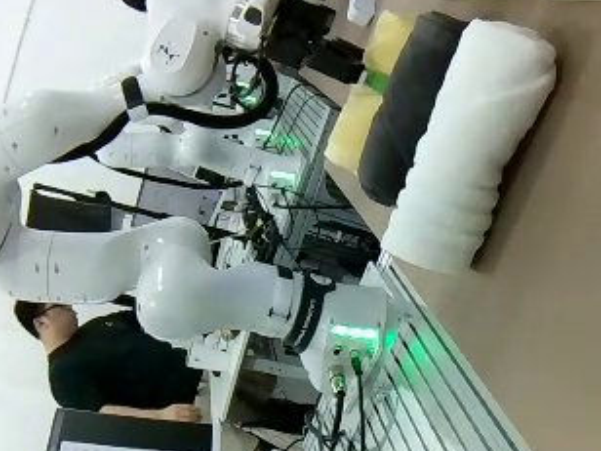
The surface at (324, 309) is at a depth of 1.127 m.
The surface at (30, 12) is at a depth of 4.516 m.
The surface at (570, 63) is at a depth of 0.540 m.
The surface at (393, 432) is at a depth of 0.993 m.
